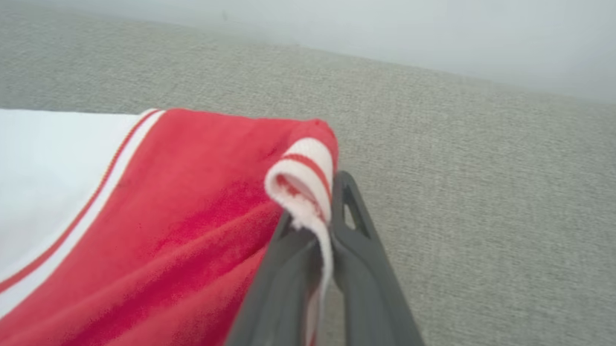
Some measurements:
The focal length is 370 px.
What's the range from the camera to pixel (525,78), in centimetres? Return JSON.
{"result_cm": 38.1}

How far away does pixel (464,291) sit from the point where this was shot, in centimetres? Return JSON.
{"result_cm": 15.2}

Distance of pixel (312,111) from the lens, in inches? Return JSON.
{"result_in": 9.2}

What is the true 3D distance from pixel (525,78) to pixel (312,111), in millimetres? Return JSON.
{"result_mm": 288}

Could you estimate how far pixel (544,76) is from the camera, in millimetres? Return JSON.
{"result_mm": 372}

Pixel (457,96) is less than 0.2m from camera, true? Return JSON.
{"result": false}

